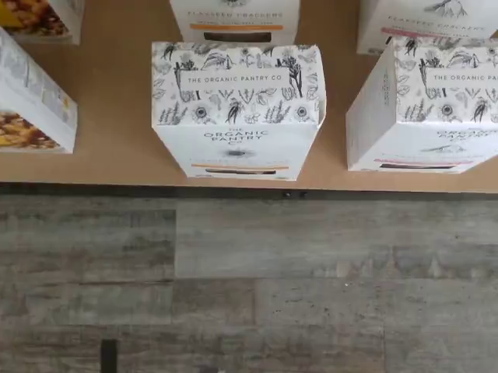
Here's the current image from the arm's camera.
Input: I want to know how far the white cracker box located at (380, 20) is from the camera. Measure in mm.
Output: 457 mm
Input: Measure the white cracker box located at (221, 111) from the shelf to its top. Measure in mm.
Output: 192 mm
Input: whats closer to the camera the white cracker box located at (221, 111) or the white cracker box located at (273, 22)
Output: the white cracker box located at (221, 111)
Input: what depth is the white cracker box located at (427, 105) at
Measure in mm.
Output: 334 mm
